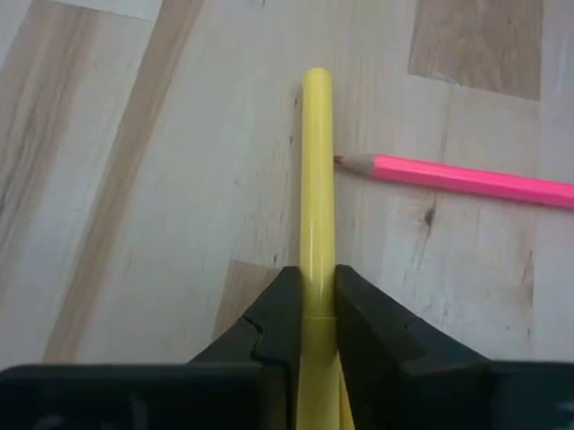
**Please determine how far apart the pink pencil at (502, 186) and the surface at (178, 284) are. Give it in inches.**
3.6 in.

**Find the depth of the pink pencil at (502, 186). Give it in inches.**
4.3 in.

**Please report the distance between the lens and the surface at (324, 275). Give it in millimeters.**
94 mm.

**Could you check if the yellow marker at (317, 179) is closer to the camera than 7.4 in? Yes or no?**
Yes.

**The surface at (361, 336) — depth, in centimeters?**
7.4 cm.

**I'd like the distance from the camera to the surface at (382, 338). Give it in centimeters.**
6.7 cm.

